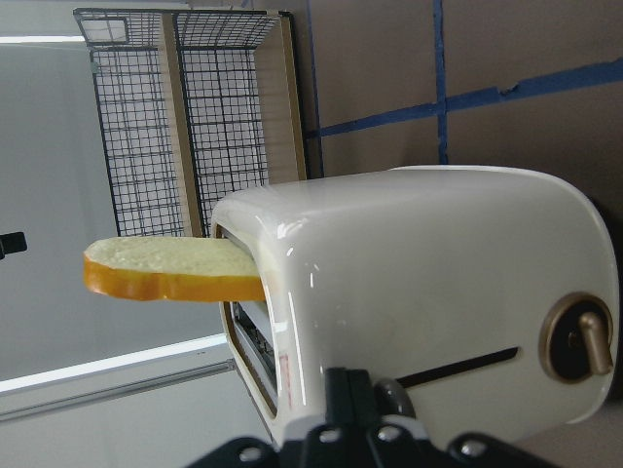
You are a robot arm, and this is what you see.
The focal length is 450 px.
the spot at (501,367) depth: 0.181 m
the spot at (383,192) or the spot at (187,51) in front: the spot at (383,192)
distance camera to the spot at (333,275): 0.167 m
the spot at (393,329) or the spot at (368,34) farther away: the spot at (368,34)
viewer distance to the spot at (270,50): 0.616 m
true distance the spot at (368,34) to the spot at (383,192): 0.252 m
